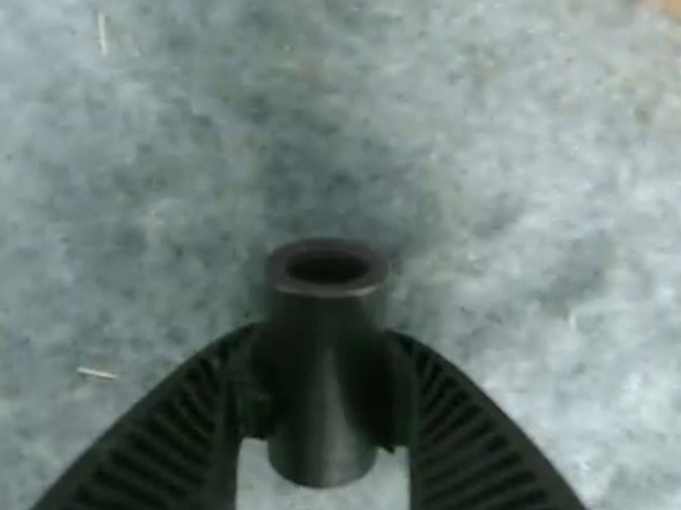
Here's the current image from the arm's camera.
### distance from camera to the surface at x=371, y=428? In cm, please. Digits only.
11.3

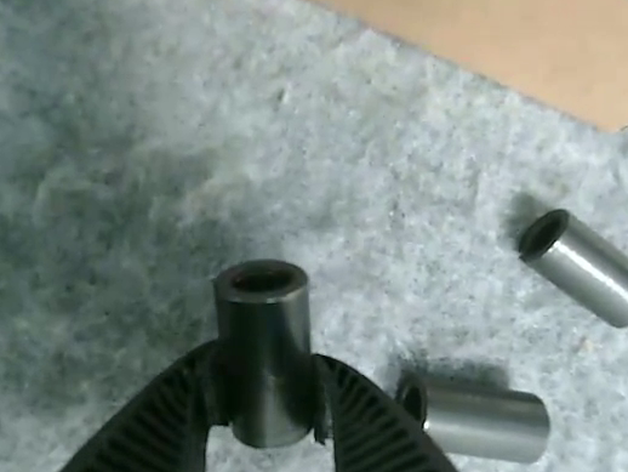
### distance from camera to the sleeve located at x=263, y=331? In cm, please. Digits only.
9.6

